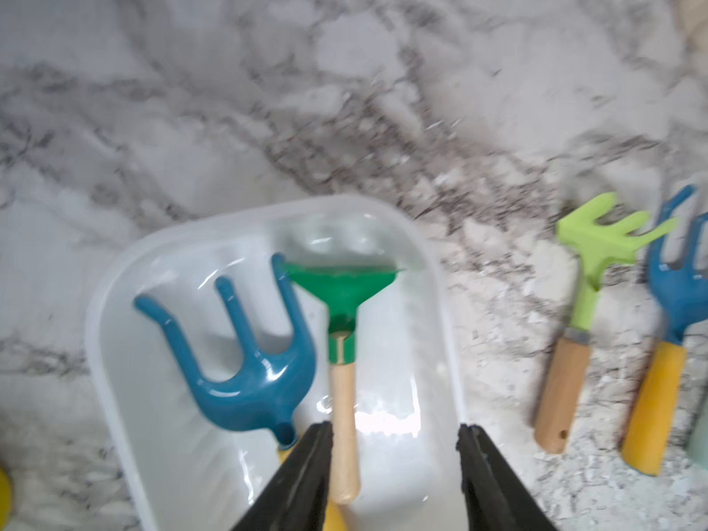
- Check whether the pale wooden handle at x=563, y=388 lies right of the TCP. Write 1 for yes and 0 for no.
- 1
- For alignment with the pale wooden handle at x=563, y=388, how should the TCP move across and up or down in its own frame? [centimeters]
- 12.6 cm to the right; 8.6 cm down.
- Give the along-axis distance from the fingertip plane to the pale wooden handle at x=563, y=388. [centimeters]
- Approximately 9.9 cm.
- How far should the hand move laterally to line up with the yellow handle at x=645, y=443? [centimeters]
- 20.4 cm to the right.
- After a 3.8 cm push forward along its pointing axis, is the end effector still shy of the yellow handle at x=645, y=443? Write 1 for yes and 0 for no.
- 1
